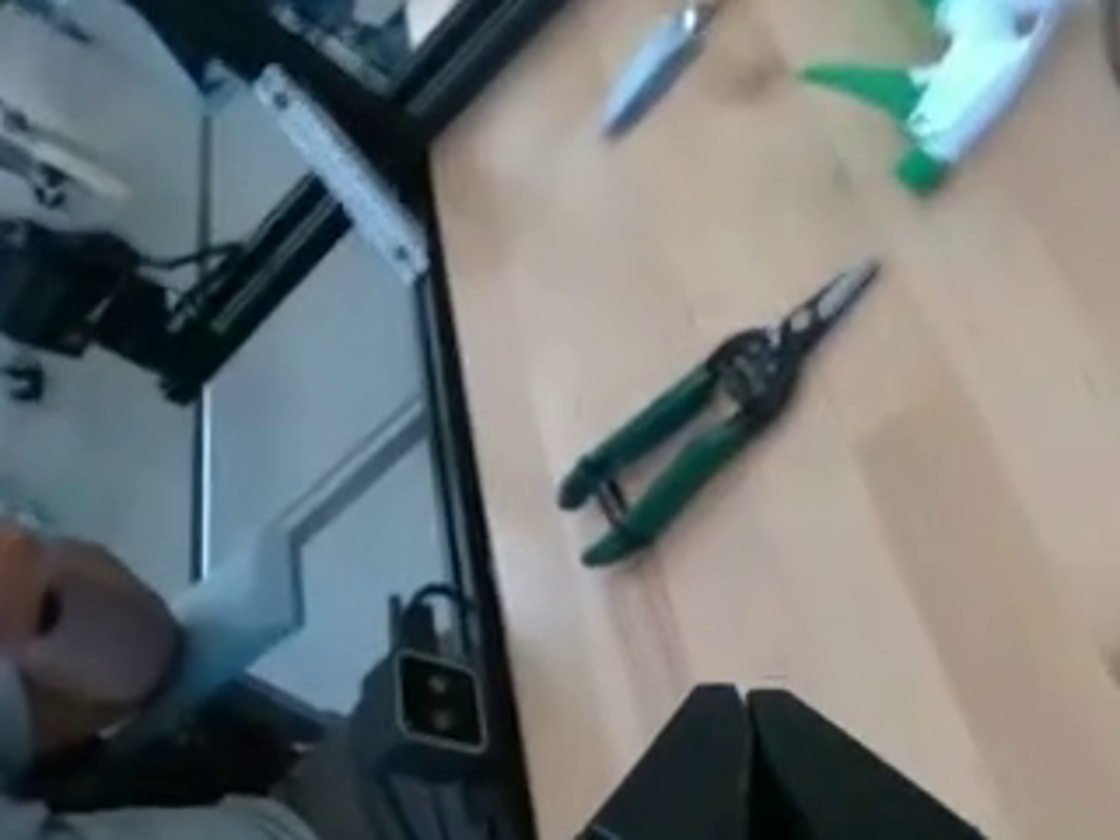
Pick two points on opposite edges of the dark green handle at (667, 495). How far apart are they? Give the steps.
Real size ≈ 8.2 cm
Endpoints: (597, 566), (735, 427)
Size in the image = √((735 - 597)² + (566 - 427)²) = 196 px
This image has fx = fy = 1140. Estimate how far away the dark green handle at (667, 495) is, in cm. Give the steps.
Depth = focal length × real size / size in the image = 1140 × 8.2 / 196 = 47.7 cm
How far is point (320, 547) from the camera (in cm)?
239.9
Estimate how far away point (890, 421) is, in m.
0.416
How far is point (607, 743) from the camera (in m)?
0.459
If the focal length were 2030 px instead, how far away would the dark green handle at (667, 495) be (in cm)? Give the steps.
Depth = focal length × real size / size in the image = 2030 × 8.2 / 196 = 84.9 cm
